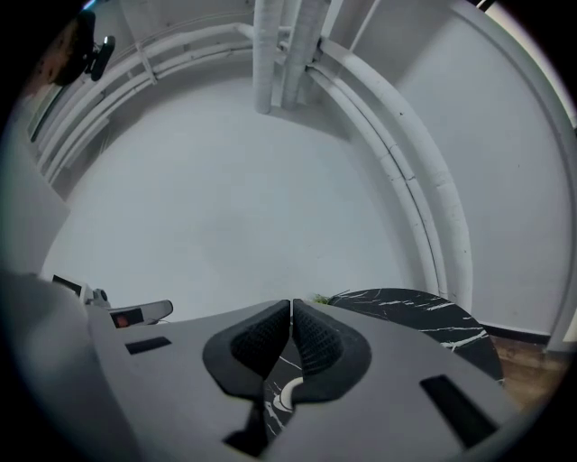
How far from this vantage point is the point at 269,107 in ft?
2.693

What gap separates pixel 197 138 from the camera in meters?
0.722

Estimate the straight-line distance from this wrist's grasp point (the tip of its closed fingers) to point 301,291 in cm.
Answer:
66.3

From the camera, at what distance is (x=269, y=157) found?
78.7cm

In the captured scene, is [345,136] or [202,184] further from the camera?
[345,136]

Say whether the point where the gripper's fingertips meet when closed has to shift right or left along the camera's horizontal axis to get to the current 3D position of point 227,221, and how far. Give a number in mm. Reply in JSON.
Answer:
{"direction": "left", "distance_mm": 325}

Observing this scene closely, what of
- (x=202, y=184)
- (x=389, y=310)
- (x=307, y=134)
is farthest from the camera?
(x=307, y=134)

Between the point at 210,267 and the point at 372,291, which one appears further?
the point at 210,267

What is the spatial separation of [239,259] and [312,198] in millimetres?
536

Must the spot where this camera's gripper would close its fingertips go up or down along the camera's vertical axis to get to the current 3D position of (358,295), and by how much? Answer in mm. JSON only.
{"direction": "down", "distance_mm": 252}

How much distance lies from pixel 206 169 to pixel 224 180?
151 mm

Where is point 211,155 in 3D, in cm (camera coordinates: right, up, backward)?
(-49.1, 47.5, -72.3)

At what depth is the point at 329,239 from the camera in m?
0.778

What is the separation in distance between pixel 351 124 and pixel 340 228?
823 millimetres

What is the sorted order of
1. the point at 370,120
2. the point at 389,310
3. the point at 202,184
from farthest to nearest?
1. the point at 202,184
2. the point at 370,120
3. the point at 389,310

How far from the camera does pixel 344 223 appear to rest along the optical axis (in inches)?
31.97

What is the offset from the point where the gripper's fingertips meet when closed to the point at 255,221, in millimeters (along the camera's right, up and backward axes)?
(-176, 105, -611)

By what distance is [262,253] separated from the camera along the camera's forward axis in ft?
2.298

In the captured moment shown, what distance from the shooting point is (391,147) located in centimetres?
48.2

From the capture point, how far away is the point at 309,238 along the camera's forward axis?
2.484 ft

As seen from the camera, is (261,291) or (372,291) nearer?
(372,291)

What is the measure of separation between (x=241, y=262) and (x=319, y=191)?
60.9 centimetres

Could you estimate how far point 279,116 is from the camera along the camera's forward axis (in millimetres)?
856

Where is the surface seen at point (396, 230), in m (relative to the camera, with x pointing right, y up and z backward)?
(0.802, 0.006, -0.875)

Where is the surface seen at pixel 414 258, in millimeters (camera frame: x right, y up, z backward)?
(927, -203, -796)

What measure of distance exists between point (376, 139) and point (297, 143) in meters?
0.512

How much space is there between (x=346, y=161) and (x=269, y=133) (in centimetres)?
58.7
